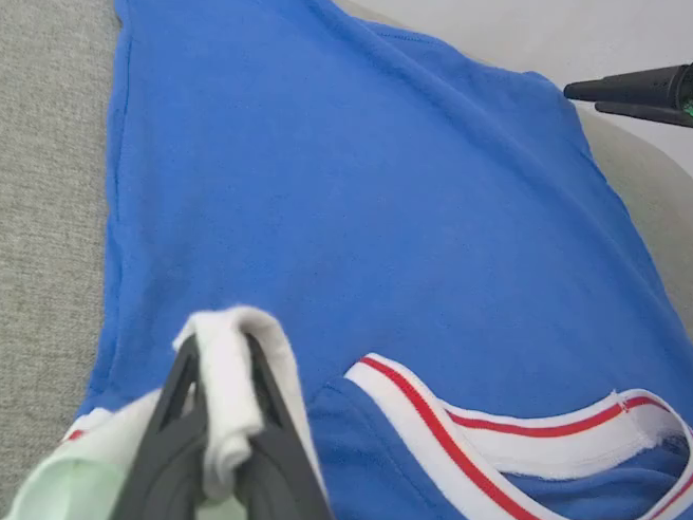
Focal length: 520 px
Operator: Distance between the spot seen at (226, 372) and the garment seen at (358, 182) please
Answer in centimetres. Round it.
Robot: 18
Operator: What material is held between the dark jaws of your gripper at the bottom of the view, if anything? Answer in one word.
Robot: fabric
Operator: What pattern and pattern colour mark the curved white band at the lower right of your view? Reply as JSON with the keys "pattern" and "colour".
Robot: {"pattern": "stripe", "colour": "red"}
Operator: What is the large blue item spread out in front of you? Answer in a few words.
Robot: a blue shirt
